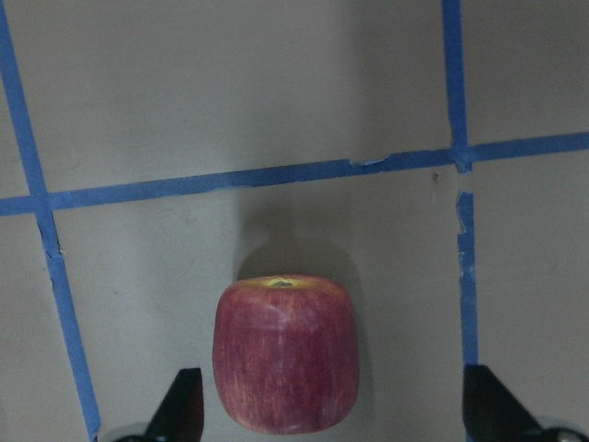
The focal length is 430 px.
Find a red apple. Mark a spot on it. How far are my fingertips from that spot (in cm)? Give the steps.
Where the fingertips would meet: at (330, 375), depth ~ 16.0 cm
Red apple: at (285, 344), depth ~ 18.0 cm
Ahead = object depth - fingertip depth = 18.0 - 16.0 = 2.0 cm
Right of the fingertips ~ -1.7 cm
Down from the fingertips ~ -0.6 cm
Distance = sqrt(ahead**2 + right**2 + down**2) = sqrt(2.0**2 + (-1.7)**2 + (-0.6)**2) = 2.7 cm
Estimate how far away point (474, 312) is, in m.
0.24
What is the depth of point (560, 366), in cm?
25.3
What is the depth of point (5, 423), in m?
0.25
